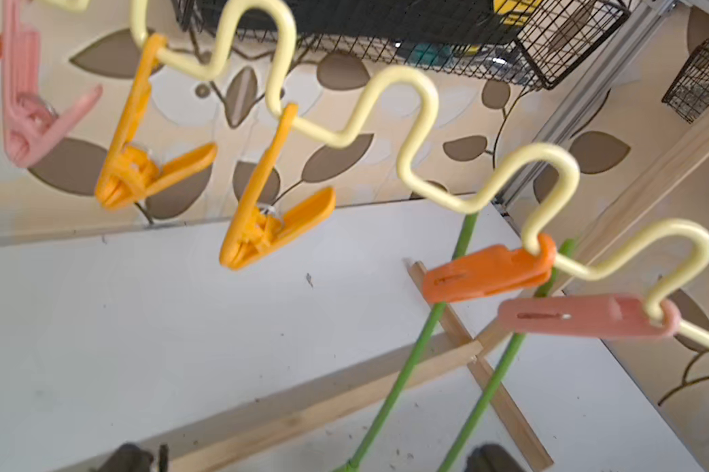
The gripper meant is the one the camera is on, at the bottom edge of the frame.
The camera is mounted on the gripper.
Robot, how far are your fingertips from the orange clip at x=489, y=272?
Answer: 0.110 metres, roughly.
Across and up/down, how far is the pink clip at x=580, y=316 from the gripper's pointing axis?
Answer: It's 0.108 metres to the right and 0.031 metres down in the gripper's frame.
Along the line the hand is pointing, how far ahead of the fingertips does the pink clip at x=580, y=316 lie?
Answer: 0.083 metres more.
